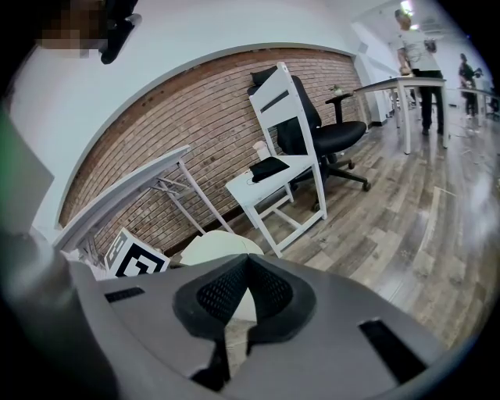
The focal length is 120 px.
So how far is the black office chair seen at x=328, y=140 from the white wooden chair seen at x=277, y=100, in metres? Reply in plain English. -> 0.328 m or so.
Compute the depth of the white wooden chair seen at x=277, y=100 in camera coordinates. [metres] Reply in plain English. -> 0.495 m.
